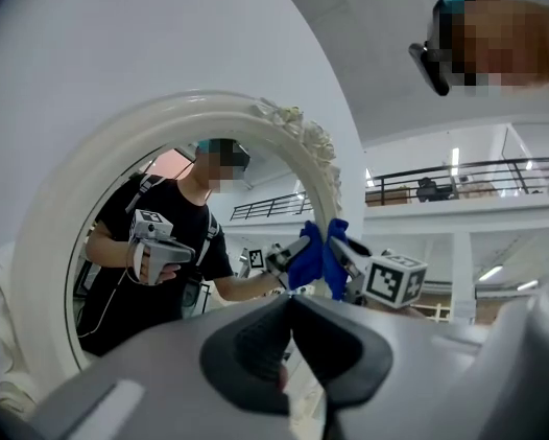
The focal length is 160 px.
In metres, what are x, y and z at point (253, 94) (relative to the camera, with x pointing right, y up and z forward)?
(-0.038, 0.201, 0.212)

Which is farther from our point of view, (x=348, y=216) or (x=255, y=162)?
(x=255, y=162)

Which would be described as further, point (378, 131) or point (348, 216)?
point (378, 131)

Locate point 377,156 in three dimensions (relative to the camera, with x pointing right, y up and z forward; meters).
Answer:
(2.887, 1.812, 3.721)

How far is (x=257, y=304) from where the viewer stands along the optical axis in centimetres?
9.1

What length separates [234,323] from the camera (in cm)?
6.8

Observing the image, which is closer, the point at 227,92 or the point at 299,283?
the point at 227,92

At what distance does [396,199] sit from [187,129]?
11.159 ft

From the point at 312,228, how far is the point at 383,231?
2595mm

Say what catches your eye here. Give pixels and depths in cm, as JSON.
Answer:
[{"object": "cloth", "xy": [326, 257], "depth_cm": 34.0}]

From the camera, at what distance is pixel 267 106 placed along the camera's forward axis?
0.218 m

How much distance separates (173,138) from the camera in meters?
0.152

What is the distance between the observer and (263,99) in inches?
8.46

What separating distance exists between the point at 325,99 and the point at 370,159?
450.6cm

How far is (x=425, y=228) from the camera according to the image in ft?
6.152

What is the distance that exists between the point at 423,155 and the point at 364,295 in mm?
4674

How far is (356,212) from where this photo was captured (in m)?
0.603

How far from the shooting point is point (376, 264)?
20.8 centimetres
